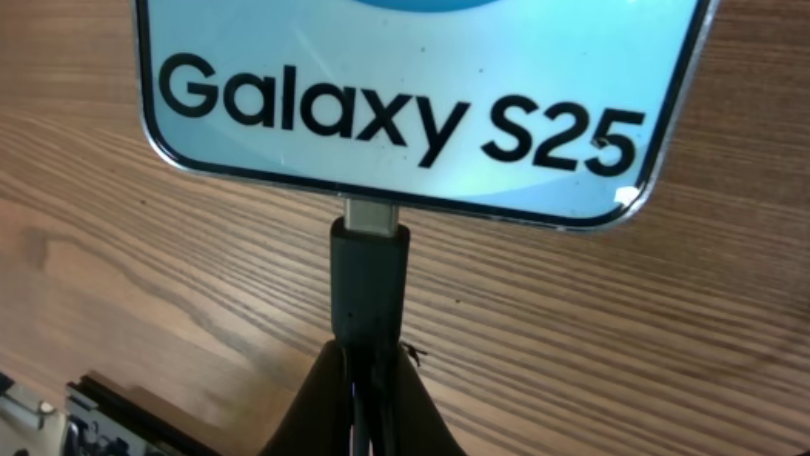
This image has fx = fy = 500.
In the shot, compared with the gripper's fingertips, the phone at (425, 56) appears higher.
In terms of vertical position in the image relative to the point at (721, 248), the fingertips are further down.
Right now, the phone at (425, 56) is 0.062 meters from the gripper tips.
